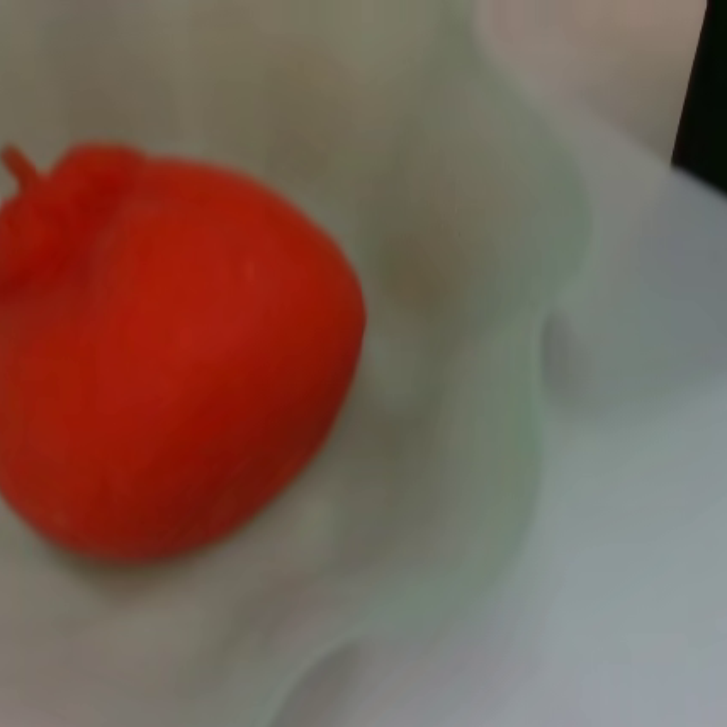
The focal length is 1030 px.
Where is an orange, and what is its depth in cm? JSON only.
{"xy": [157, 349], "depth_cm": 19.9}
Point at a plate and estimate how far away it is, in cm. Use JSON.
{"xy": [488, 478], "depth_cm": 25.6}
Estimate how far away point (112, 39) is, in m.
0.277
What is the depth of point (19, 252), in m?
0.211
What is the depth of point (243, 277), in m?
0.207
